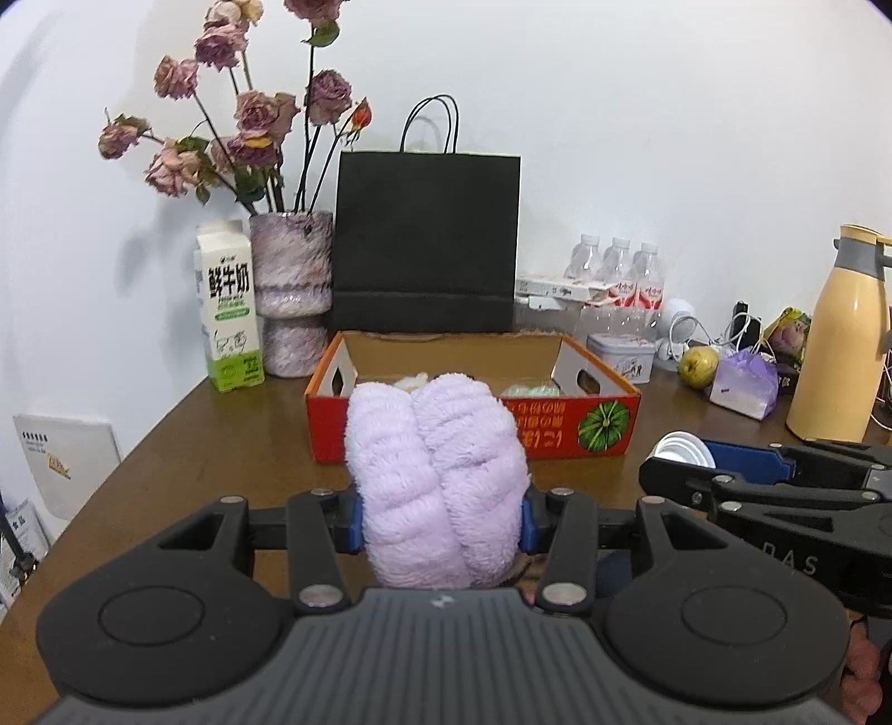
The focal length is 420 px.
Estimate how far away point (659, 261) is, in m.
0.66
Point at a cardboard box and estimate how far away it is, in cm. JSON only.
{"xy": [580, 424], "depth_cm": 38.8}
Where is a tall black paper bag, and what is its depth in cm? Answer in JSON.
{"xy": [425, 227], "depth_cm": 53.9}
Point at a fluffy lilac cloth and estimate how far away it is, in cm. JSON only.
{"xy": [435, 457], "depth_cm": 11.6}
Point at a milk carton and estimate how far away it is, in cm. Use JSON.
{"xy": [224, 272], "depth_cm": 48.2}
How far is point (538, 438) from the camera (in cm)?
38.8
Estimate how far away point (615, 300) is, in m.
0.66
